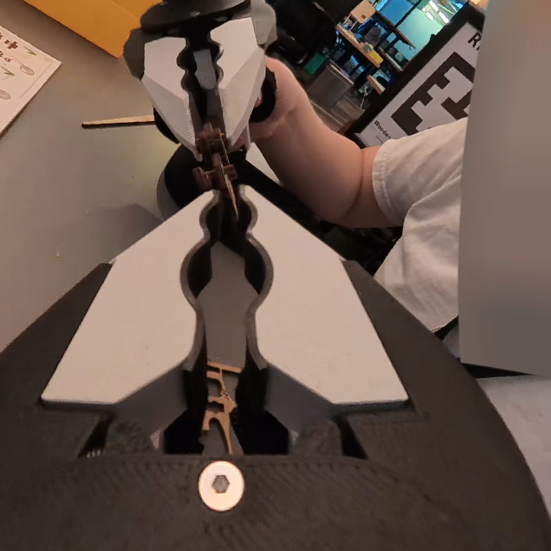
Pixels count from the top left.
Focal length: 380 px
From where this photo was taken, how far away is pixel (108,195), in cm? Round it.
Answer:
25
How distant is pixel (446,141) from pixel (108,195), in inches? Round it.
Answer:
13
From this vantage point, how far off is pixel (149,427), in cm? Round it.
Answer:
7
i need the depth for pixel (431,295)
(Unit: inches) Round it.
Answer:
14
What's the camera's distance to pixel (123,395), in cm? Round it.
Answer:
7
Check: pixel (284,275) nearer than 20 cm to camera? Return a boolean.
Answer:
True
